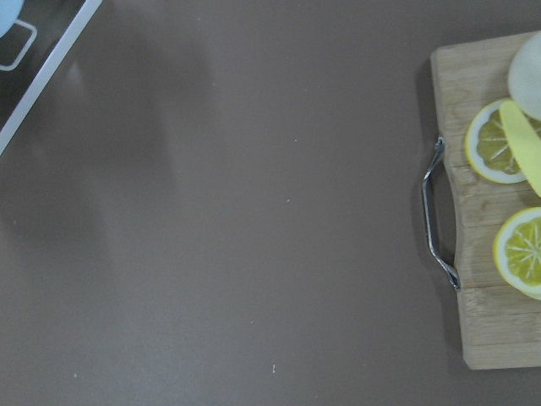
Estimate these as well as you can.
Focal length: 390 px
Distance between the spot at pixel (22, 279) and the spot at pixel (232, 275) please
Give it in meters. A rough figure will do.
As the crow flies, the spot at pixel (22, 279) to the spot at pixel (232, 275) is 0.20 meters.
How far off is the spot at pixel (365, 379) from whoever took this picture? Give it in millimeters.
The spot at pixel (365, 379) has a depth from the camera of 321 millimeters.
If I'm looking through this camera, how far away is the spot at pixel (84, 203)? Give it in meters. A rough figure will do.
The distance between the lens and the spot at pixel (84, 203) is 0.34 meters.
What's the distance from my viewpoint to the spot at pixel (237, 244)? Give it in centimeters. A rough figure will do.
Looking through the camera, the spot at pixel (237, 244) is about 32 centimeters away.
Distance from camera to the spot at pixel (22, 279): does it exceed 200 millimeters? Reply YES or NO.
YES
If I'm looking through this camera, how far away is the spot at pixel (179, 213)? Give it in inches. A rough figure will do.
The depth of the spot at pixel (179, 213) is 13 inches.
